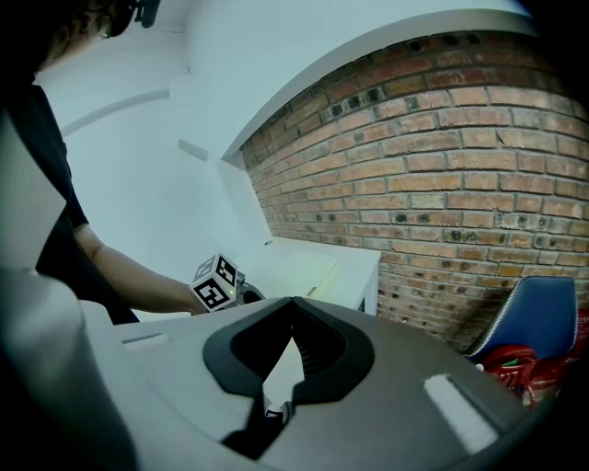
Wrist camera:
the depth at the point at column 391, row 252?
49.4 centimetres
Find the depth of the point at column 189, row 258.
80.4 centimetres
Length of the straight line joining the point at column 189, row 258 and the point at column 224, row 131?
83.2 centimetres
At what distance from the camera does the point at column 292, row 115 appear?
49.6 centimetres
In this picture, how far from the camera is the point at column 196, row 150?
74.1 centimetres
Tell me how far into the scene the point at column 253, row 198 sits, measured from the camera.
99.4 centimetres
Which is the far one, the point at column 224, row 131 or the point at column 219, row 194?
the point at column 219, row 194
